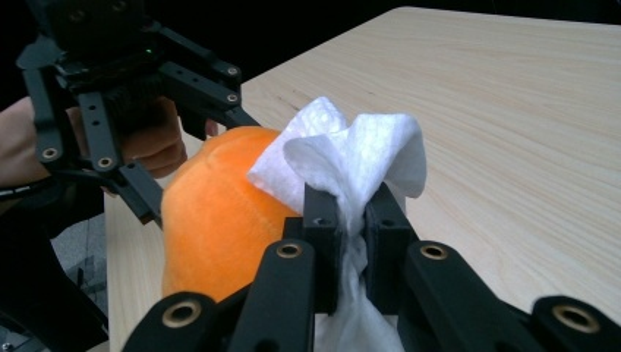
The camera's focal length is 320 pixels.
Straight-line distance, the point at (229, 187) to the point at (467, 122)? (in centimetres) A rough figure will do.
28 centimetres
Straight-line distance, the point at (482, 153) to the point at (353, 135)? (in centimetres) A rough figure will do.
23 centimetres
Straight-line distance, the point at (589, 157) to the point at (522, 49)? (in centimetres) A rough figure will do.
21 centimetres
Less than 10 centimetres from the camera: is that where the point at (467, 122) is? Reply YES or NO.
NO
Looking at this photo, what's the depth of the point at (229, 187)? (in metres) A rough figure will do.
0.10 metres
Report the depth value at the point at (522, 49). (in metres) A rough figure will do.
0.38 metres
